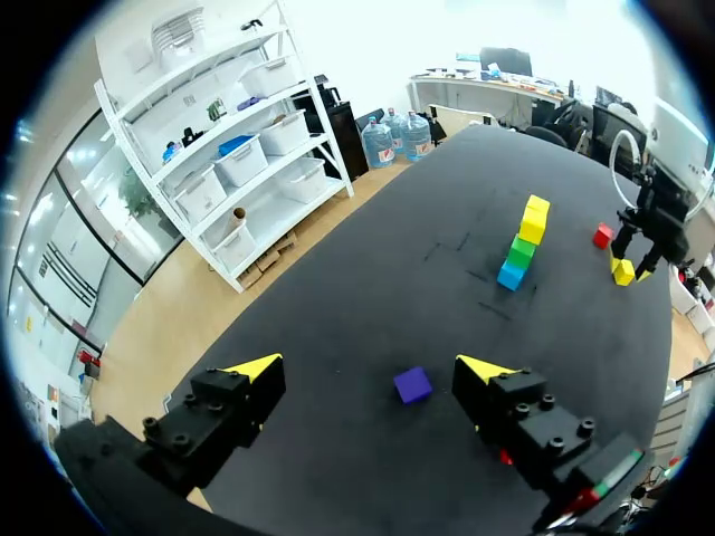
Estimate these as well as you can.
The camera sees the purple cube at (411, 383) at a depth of 21.2 centimetres.
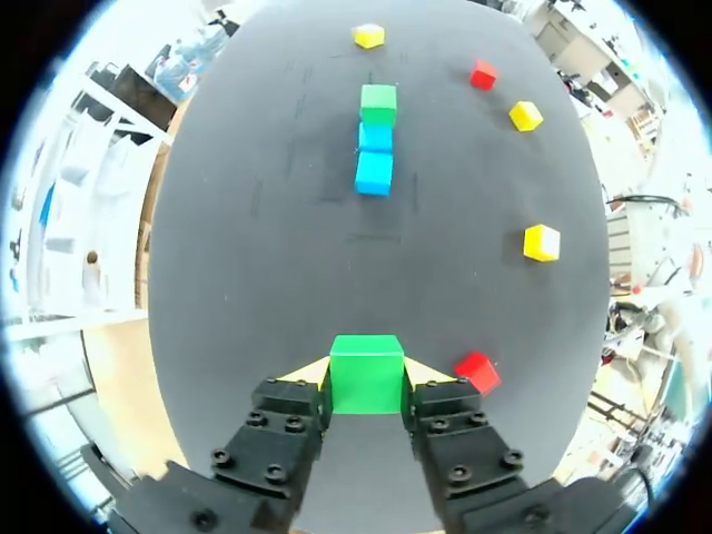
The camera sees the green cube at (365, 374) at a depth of 9.3 centimetres.
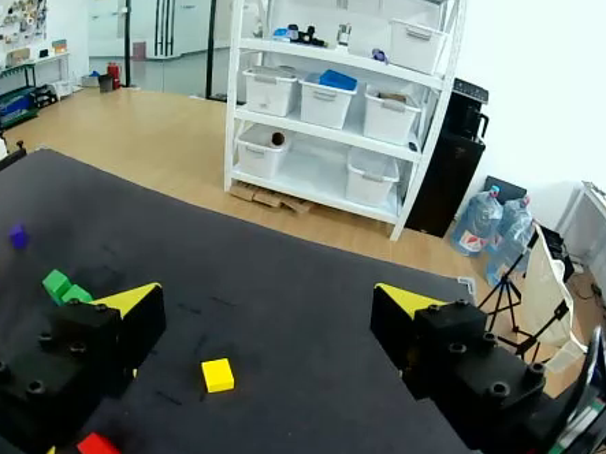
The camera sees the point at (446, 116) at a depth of 153.8 centimetres.
